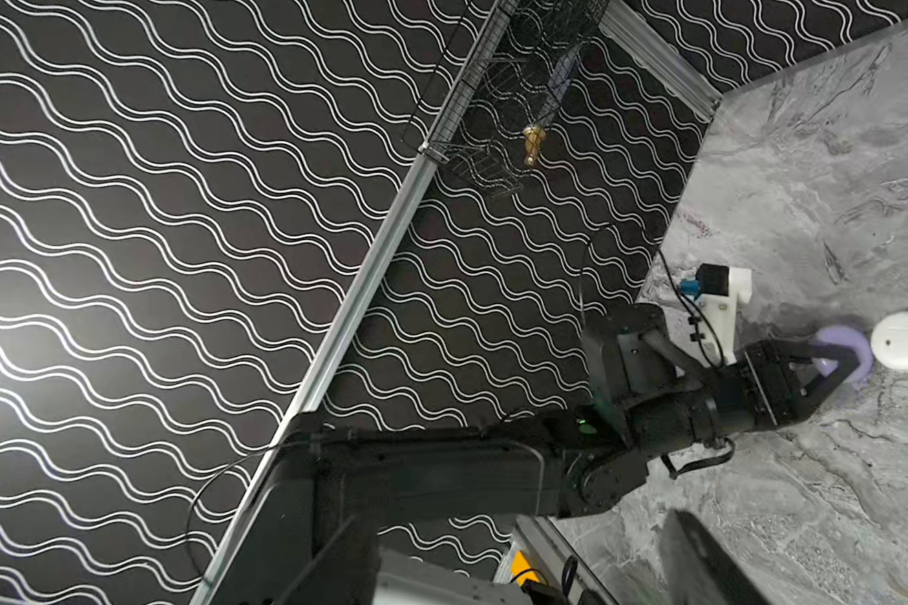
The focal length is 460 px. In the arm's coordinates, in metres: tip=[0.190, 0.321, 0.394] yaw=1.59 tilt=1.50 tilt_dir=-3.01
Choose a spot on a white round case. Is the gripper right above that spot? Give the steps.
White round case: at (907, 340)
Spot straight below the gripper: below the image
Error right in the image ≈ 0.061 m
Error up in the image ≈ 0.235 m
Image right, in the arm's axes = (cos(yaw), sin(yaw)) = (cos(1.59), sin(1.59)) = (-0.019, 1.000)
Image up, in the arm's axes = (-sin(yaw), cos(yaw)) = (-1.000, -0.019)
Move = error right * image right + error up * image up = 0.061 * (-0.019, 1.000) + 0.235 * (-1.000, -0.019) = (-0.236, 0.057) m
New position = tip + move = (0.190, 0.321) + (-0.236, 0.057) = (-0.046, 0.378) m
Length of the move = sqrt((-0.236)^2 + 0.057^2) = 0.243 m
Lined up (within 0.02 m)? 0.243 >= 0.02, so no
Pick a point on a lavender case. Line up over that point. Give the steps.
Lavender case: at (845, 343)
Spot straight below the gripper: below the image
Error right in the image ≈ 0.023 m
Error up in the image ≈ 0.264 m
Image right, in the arm's axes = (cos(yaw), sin(yaw)) = (cos(1.59), sin(1.59)) = (-0.019, 1.000)
Image up, in the arm's axes = (-sin(yaw), cos(yaw)) = (-1.000, -0.019)
Move = error right * image right + error up * image up = 0.023 * (-0.019, 1.000) + 0.264 * (-1.000, -0.019) = (-0.264, 0.018) m
New position = tip + move = (0.190, 0.321) + (-0.264, 0.018) = (-0.074, 0.339) m
Length of the move = sqrt((-0.264)^2 + 0.018^2) = 0.265 m
Already lined up (within 0.02 m)? 0.265 >= 0.02, so no
